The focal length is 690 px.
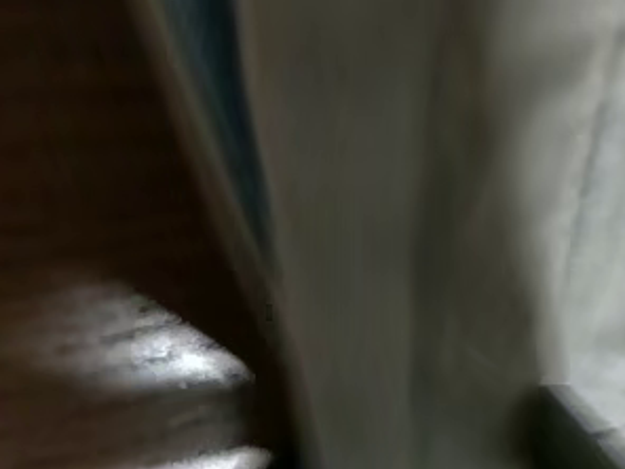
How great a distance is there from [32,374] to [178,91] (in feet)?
0.11

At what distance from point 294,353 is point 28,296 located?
1.14 inches

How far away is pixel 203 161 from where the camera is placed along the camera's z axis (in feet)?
0.24

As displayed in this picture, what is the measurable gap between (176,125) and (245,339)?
0.093 feet

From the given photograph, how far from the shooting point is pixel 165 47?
0.07m

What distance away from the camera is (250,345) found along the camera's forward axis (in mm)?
87

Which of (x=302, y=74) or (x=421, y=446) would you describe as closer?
(x=302, y=74)

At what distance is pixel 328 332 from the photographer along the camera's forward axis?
0.278ft

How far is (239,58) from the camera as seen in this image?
0.220ft

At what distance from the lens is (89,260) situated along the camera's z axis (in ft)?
0.25

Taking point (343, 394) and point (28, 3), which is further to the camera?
point (343, 394)

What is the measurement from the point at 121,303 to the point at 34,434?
17 mm

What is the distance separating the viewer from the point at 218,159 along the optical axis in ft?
0.23

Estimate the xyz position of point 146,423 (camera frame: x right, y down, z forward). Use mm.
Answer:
(-19, 22, 88)

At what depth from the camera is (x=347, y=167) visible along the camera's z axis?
76mm

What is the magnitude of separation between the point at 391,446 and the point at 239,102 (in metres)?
0.05

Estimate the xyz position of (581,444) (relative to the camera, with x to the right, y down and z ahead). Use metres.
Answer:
(0.030, 0.024, 0.074)

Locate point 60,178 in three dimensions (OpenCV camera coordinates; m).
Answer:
(-0.024, -0.006, 0.071)

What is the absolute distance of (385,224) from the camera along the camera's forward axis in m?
0.08
